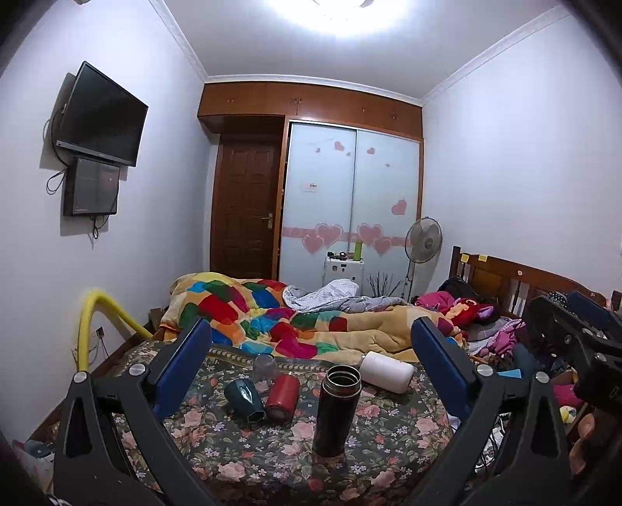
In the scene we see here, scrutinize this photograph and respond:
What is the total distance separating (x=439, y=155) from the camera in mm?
2055

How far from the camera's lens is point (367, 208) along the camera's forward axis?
2.447m

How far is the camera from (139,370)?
0.066 meters

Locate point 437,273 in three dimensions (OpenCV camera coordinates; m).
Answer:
(1.226, 0.216, 2.093)

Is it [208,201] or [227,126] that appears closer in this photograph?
[227,126]

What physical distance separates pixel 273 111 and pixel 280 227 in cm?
125.5

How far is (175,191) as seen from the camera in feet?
6.540

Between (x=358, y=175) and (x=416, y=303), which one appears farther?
(x=358, y=175)

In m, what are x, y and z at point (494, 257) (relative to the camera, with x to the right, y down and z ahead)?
(1.280, 0.044, 1.307)

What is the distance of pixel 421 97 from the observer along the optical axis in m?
2.162

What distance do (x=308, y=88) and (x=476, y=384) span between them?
2809 millimetres

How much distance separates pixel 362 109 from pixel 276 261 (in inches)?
75.06

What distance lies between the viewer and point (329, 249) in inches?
97.66

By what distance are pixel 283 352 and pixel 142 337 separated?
4.044 feet

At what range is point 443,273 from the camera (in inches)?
77.92

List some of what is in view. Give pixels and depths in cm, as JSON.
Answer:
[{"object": "flowery cloth", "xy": [389, 440], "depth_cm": 36.0}, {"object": "white cup", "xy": [386, 372], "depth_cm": 51.3}, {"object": "black bottle", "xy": [337, 411], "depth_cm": 30.0}]

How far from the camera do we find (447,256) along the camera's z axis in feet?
6.387

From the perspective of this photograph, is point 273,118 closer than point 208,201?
Yes
